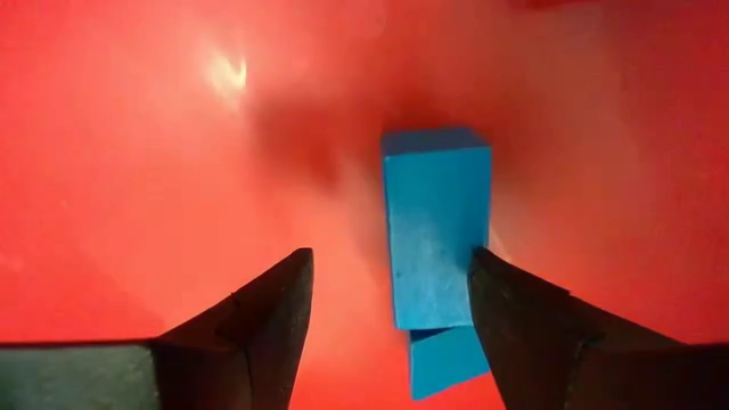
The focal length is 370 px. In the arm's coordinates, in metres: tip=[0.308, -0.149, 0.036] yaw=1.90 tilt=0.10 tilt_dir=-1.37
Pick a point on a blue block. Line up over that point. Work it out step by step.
Blue block: at (435, 222)
Where the gripper would land: (397, 262)
Error right in the picture ≈ 0.011 m
Error up in the picture ≈ 0.012 m
Picture right, in the arm's axes = (cos(yaw), sin(yaw)) = (cos(1.90), sin(1.90)) = (-0.323, 0.946)
Picture up, in the arm's axes = (-sin(yaw), cos(yaw)) = (-0.946, -0.323)
Move = error right × picture right + error up × picture up = 0.011 × (-0.323, 0.946) + 0.012 × (-0.946, -0.323) = (-0.015, 0.007) m
New position = tip + move = (0.308, -0.149) + (-0.015, 0.007) = (0.293, -0.142) m
Length of the move = √((-0.015)² + 0.007²) = 0.017 m
Lined up before moving (within 0.02 m)? 0.017 < 0.02, so yes
